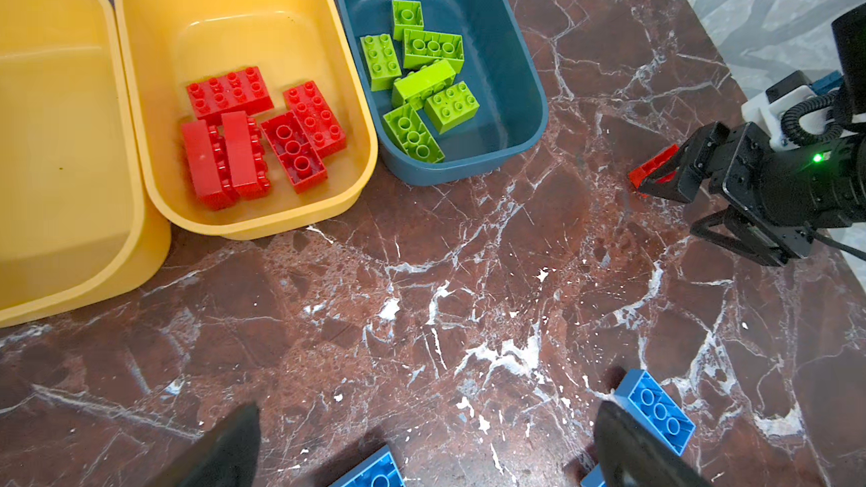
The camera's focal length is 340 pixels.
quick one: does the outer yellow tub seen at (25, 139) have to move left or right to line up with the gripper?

Right.

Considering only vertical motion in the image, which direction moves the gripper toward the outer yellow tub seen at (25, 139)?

Up.

